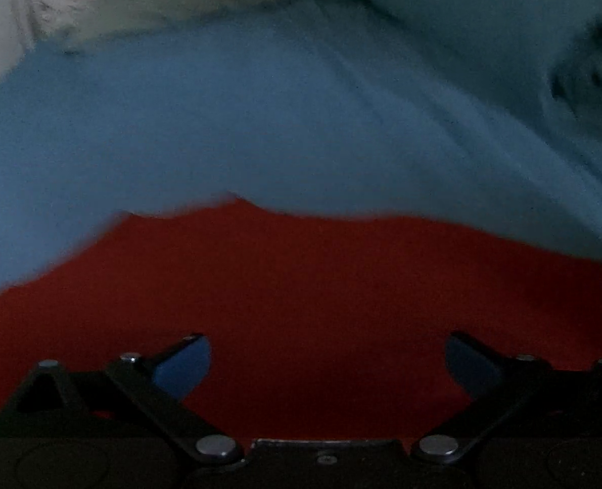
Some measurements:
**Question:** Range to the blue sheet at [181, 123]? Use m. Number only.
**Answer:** 0.430

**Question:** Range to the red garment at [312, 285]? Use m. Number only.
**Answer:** 0.245

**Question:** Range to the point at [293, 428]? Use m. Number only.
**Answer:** 0.180

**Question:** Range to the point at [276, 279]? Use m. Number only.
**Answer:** 0.250

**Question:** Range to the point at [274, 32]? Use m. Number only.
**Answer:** 0.696

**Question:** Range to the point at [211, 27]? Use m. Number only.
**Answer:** 0.791

